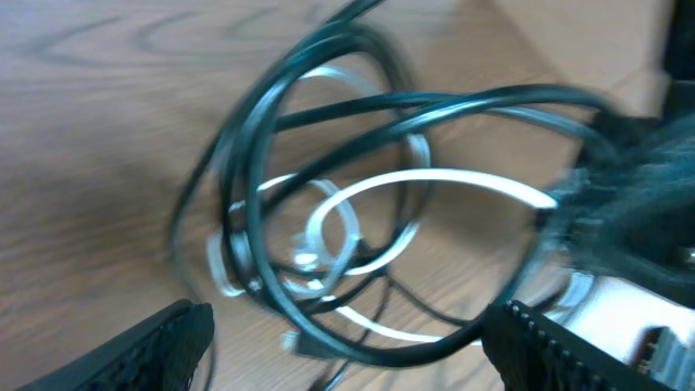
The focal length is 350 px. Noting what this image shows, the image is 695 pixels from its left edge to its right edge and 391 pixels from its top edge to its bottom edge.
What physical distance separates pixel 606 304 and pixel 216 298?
0.520m

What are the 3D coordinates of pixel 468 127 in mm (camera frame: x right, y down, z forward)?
(187, -108, 557)

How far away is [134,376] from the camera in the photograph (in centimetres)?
7.1

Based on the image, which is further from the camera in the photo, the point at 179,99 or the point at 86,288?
the point at 179,99

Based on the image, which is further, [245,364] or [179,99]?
[179,99]

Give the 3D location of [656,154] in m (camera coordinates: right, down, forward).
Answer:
(0.116, -0.016, 0.132)

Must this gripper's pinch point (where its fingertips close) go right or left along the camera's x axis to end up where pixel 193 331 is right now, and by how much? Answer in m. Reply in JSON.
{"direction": "left", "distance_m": 0.042}

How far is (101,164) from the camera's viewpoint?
0.309 metres

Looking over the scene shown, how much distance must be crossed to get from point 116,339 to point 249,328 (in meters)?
0.244

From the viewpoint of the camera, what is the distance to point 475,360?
0.369 meters

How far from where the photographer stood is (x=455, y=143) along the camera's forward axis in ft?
1.718

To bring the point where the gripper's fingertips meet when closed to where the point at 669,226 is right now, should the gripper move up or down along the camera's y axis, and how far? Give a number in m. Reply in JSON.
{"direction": "up", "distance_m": 0.023}

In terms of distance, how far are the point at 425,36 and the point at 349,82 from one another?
0.769 feet

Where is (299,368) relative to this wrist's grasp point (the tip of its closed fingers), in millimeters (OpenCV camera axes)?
(-42, 113, 203)

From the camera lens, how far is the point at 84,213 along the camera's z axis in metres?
0.286

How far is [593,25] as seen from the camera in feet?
2.363

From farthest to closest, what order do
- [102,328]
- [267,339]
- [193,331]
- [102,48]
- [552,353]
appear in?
[102,48]
[267,339]
[102,328]
[193,331]
[552,353]

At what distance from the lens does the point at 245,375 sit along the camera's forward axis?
0.917 feet

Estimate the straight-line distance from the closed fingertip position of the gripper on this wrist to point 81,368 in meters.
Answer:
0.057

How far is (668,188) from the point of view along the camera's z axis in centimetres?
11.5

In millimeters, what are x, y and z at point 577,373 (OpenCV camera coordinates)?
(43, 34, 67)

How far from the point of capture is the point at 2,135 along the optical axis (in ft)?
0.947

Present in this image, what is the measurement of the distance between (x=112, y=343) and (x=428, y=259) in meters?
0.366

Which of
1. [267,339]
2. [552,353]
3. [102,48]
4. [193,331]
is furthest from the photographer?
[102,48]

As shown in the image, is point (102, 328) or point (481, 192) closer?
point (102, 328)

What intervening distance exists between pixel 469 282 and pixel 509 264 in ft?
0.259

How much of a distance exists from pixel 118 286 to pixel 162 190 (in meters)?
0.090
